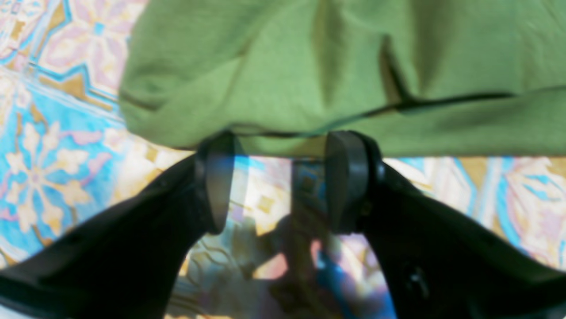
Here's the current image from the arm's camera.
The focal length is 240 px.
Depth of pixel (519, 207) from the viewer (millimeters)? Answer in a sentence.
From where the picture was taken, pixel (519, 207) is about 104 mm away.
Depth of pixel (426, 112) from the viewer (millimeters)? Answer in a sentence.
From where the picture was taken, pixel (426, 112) is about 112 mm away.
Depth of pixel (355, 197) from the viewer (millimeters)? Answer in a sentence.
From where the picture was taken, pixel (355, 197) is about 79 mm away.
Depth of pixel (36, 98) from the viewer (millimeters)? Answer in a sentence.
From where the picture was taken, pixel (36, 98) is about 140 mm away.
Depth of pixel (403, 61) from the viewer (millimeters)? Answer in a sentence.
From where the picture was taken, pixel (403, 61) is about 109 mm away.
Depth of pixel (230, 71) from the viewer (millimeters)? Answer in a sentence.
From where the picture was taken, pixel (230, 71) is about 115 mm away.
